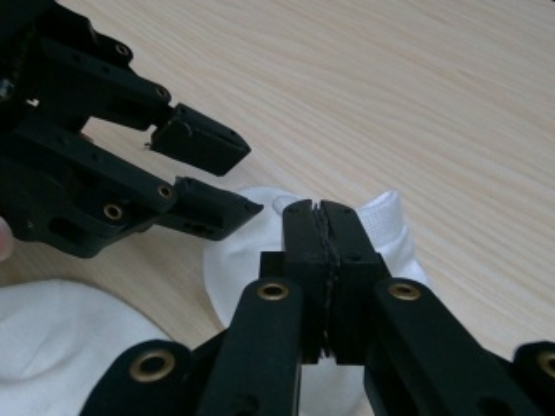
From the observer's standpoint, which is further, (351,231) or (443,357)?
(351,231)

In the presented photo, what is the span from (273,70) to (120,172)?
18.0 cm

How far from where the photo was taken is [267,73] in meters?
0.26

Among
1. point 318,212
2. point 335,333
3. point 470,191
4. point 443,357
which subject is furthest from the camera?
point 470,191

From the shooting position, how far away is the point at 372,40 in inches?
11.58

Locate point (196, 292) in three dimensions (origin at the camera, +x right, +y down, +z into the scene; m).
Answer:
(-0.037, 0.039, 0.174)

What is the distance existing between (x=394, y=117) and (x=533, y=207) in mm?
98

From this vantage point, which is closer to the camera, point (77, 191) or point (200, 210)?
point (77, 191)

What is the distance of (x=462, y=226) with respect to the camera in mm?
203

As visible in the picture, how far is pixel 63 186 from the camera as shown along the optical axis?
10.4 cm

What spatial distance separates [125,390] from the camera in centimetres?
5.2

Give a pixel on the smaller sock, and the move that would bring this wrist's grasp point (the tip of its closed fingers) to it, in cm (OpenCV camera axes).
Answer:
(231, 260), offset (-3.1, 1.6, 6.1)

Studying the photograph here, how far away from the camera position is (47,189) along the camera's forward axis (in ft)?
0.34

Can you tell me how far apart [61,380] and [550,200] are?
263 mm

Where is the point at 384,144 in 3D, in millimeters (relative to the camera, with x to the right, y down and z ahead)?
(66, -39, 233)

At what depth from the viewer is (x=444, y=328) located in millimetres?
60

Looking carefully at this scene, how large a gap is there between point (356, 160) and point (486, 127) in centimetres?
9.8

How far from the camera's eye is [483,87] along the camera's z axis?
271mm
